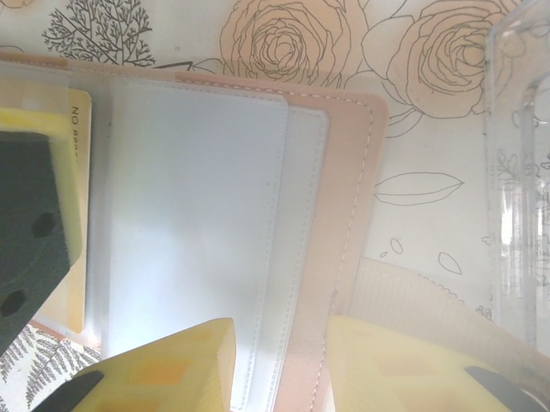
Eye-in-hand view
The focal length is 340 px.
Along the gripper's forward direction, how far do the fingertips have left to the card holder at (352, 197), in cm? 1.0 centimetres.
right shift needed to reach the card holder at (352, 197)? Yes.
